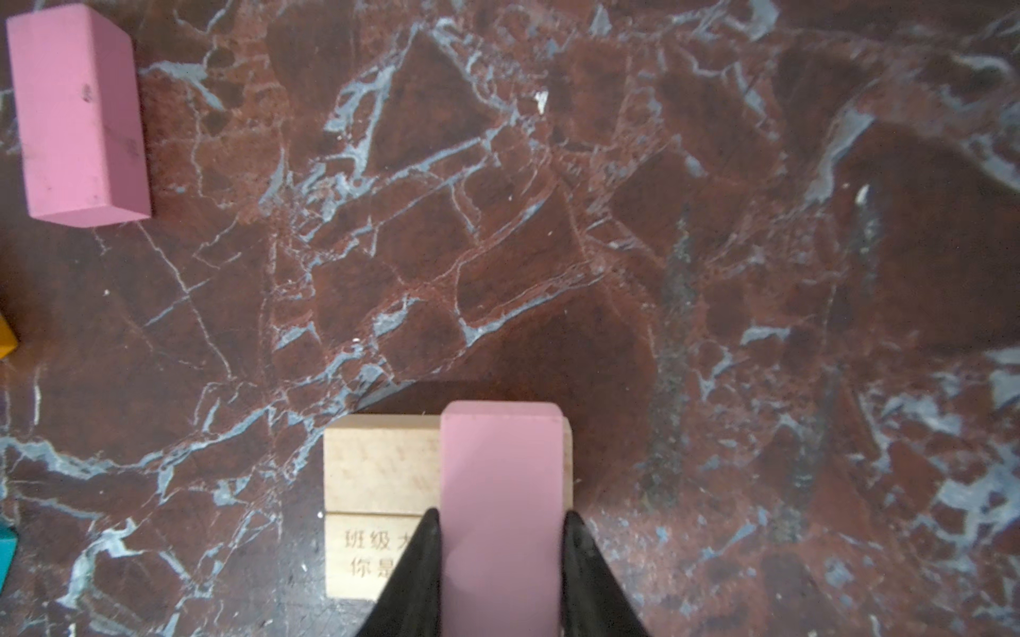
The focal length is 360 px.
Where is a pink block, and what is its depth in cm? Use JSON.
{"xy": [501, 441], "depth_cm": 8.6}
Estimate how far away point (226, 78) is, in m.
0.125
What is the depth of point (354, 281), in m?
0.124
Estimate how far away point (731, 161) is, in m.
0.113
